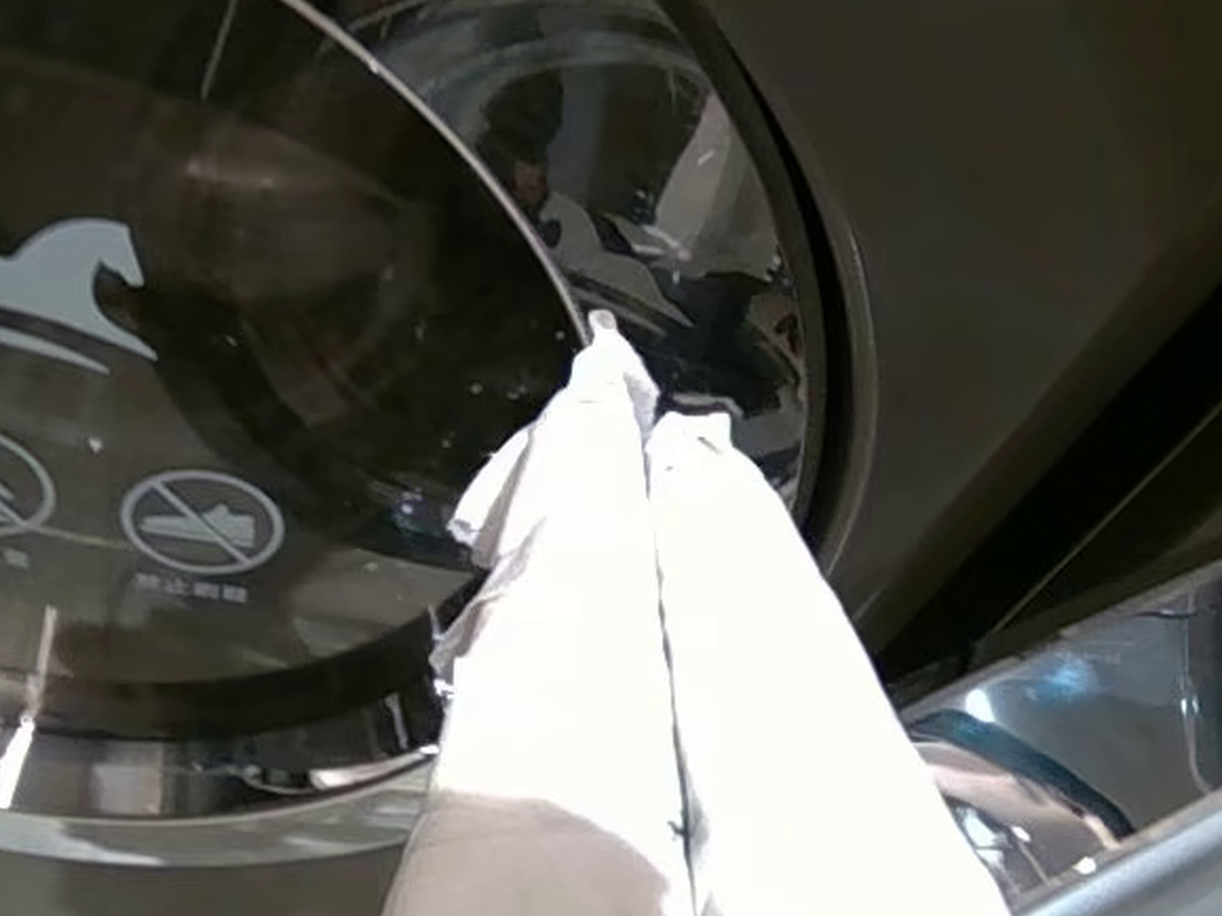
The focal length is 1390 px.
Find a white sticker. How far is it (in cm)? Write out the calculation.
Pixel: (199, 516)
Endpoints: (121, 522), (281, 522)
Apparent size = 281 - 121 = 160 px
True size ≈ 5.4 cm
Depth = focal length * true size / apparent size = 1390 * 5.4 / 160 = 46.9 cm
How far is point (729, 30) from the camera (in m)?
0.306
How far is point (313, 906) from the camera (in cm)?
71.7
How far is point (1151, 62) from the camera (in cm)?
31.2
